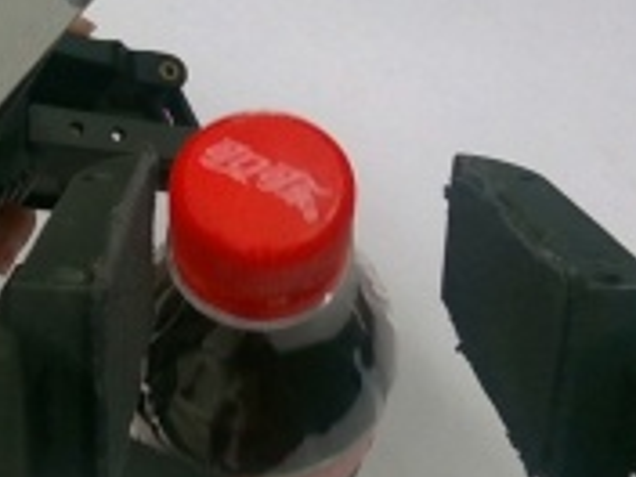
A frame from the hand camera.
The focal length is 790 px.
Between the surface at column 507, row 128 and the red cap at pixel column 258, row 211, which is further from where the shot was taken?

The surface at column 507, row 128

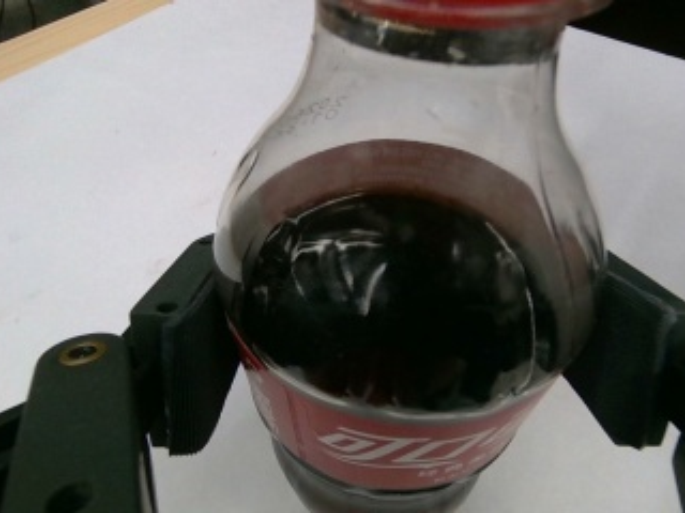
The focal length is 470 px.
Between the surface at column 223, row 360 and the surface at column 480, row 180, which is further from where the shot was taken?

The surface at column 223, row 360

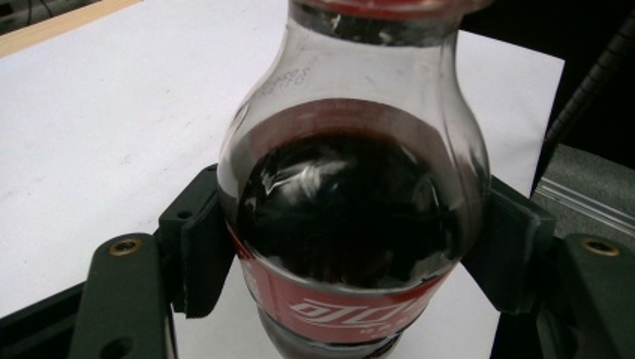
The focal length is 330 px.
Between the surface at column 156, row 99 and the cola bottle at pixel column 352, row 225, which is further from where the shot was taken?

The surface at column 156, row 99

